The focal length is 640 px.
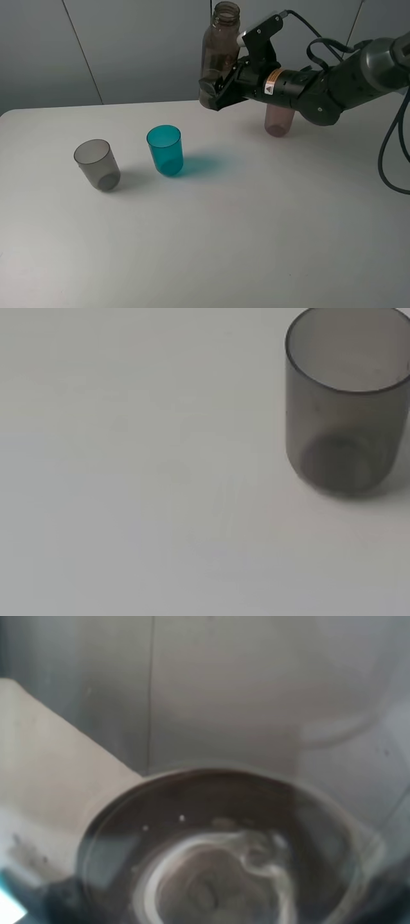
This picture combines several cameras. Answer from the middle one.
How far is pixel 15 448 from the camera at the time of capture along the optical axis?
0.47m

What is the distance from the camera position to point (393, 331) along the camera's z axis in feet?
1.26

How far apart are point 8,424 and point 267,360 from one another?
203 millimetres

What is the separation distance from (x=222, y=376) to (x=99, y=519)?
15.1cm

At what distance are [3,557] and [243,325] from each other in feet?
0.87

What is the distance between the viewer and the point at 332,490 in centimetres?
42.6

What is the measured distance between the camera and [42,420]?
0.48 m

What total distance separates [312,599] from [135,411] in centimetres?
19.0

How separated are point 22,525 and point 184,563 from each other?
0.11 m

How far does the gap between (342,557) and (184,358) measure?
0.20 m

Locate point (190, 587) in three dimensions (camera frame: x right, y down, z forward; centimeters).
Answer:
(-0.9, 7.6, 39.6)

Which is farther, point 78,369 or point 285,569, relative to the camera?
point 78,369

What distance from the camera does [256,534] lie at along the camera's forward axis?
0.42m

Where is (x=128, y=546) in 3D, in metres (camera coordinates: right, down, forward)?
(-0.049, 0.053, 0.414)

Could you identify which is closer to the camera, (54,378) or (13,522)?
(13,522)

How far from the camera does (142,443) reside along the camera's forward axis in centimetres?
46.3

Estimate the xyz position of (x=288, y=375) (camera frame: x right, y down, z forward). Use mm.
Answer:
(49, -51, 373)

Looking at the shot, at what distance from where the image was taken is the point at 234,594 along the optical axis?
39.3 centimetres

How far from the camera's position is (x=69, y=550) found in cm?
41.5

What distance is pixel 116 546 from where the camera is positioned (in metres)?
0.41

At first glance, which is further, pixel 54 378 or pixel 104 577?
pixel 54 378
